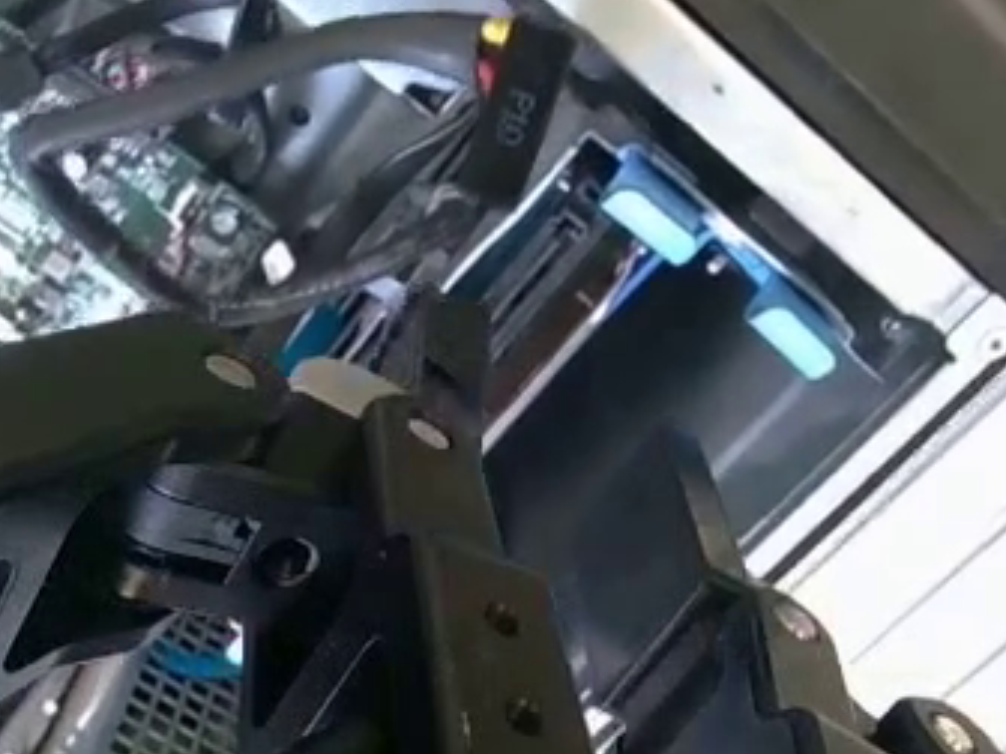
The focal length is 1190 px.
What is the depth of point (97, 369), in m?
0.097
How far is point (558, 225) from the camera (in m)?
0.198
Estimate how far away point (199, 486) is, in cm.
10.0
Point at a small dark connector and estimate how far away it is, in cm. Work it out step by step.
Pixel: (528, 70)
Edges: (483, 203), (543, 24)
Size in pixels = √((543 - 483)² + (203 - 24)²) = 189 px
Real size ≈ 2.3 cm
Depth = focal length · real size / size in pixels = 1190 · 2.3 / 189 = 14.5 cm
